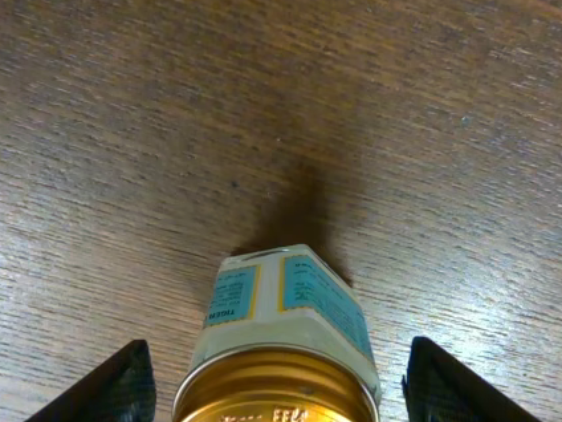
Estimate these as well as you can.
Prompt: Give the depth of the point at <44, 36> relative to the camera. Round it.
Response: 0.10 metres

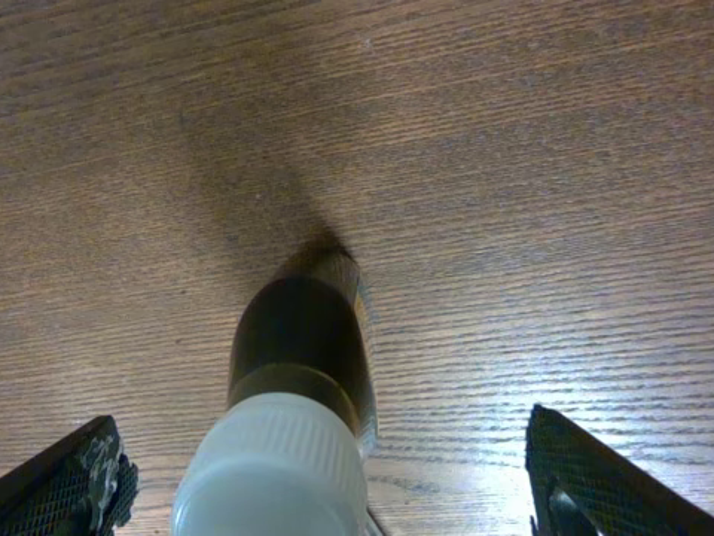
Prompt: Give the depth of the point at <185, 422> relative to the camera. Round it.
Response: 0.19 metres

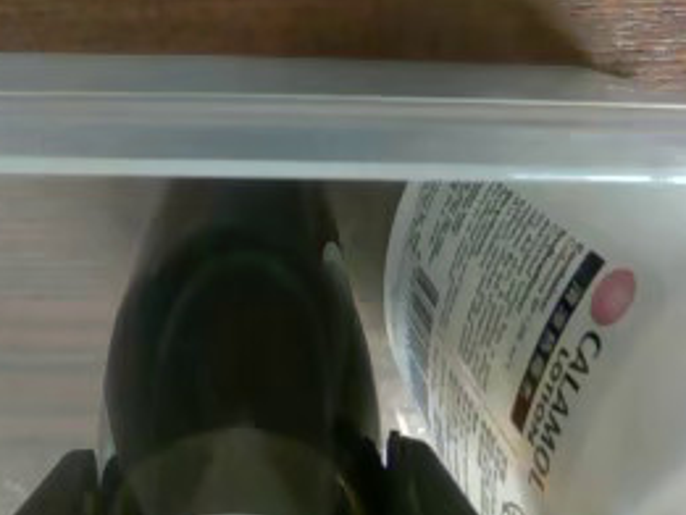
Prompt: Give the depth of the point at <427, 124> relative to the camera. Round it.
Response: 0.08 metres

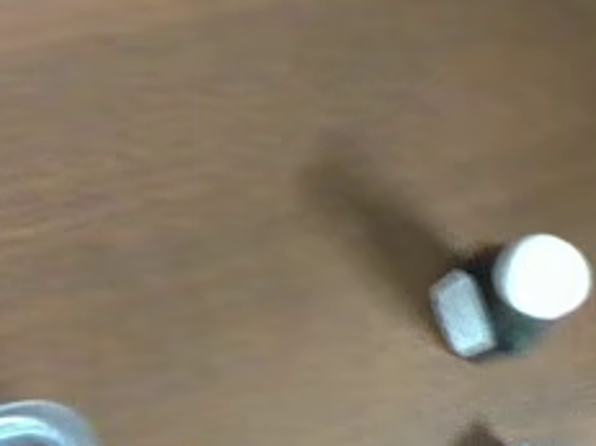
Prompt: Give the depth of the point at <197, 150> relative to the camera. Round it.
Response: 0.44 metres

